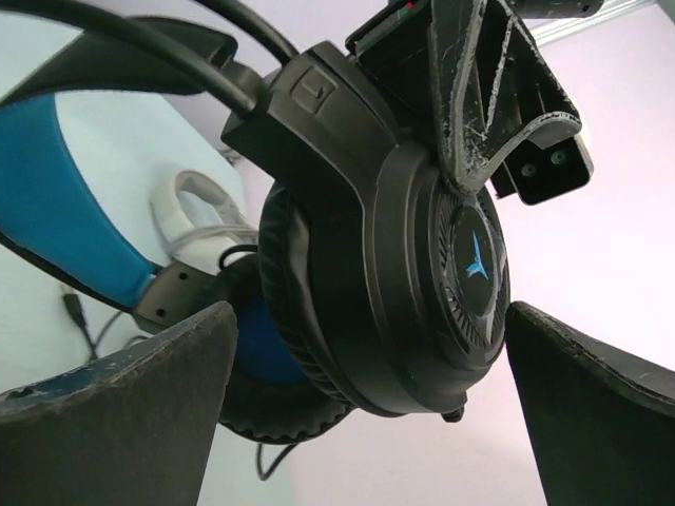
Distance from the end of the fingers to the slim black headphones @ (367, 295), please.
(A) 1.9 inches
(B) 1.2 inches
(B) 1.2 inches
